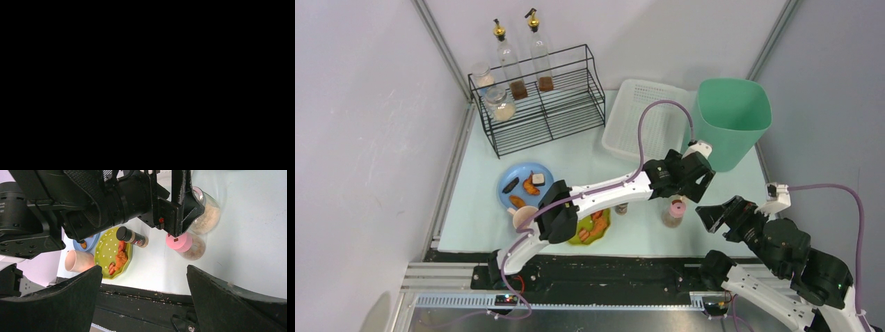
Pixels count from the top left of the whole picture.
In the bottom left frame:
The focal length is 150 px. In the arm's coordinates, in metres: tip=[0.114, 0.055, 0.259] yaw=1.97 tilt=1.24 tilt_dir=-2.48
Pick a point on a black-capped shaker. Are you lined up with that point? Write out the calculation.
Black-capped shaker: at (132, 237)
Where the gripper would land if lowered vertically: (209, 281)
Offset right in the image ~ -0.174 m
Offset up in the image ~ 0.123 m
Image right, in the arm's axes = (cos(yaw), sin(yaw)) = (cos(1.97), sin(1.97)) = (-0.389, 0.921)
Image up, in the arm's axes = (-sin(yaw), cos(yaw)) = (-0.921, -0.389)
Move = offset right * image right + offset up * image up = -0.174 * (-0.389, 0.921) + 0.123 * (-0.921, -0.389) = (-0.046, -0.208) m
New position = tip + move = (0.114, 0.055) + (-0.046, -0.208) = (0.068, -0.153) m
Distance to move = sqrt((-0.046)**2 + (-0.208)**2) = 0.213 m
Lined up (within 0.02 m)? 0.213 >= 0.02, so no
